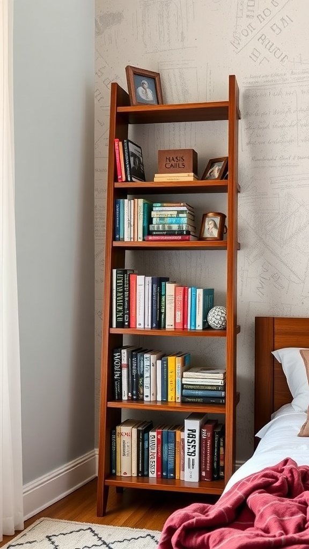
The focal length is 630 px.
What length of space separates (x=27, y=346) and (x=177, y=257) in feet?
3.18

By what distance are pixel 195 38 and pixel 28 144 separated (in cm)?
114

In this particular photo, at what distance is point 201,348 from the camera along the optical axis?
10.8ft

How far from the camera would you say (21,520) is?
2596mm

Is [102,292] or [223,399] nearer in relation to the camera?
[223,399]

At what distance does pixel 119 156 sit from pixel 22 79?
0.57 m

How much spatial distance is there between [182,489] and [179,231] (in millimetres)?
1180

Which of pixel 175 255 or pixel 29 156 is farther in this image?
pixel 175 255

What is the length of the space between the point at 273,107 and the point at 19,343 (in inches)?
67.5

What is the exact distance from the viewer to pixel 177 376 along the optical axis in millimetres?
2951

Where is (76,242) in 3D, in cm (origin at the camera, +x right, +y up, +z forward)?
(-40, 17, 325)

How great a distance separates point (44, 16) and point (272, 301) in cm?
176

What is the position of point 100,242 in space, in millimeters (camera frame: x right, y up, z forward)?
(-299, 175, 3455)

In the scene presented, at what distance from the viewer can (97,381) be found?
348cm

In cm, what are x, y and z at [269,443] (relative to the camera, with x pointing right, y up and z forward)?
(43, -63, 235)

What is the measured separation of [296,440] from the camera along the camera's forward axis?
229 centimetres

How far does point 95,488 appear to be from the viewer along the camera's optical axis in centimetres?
325

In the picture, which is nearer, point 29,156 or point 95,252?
point 29,156

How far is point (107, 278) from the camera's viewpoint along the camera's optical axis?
2988 mm

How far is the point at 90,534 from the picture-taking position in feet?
8.50

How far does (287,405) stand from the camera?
9.71ft
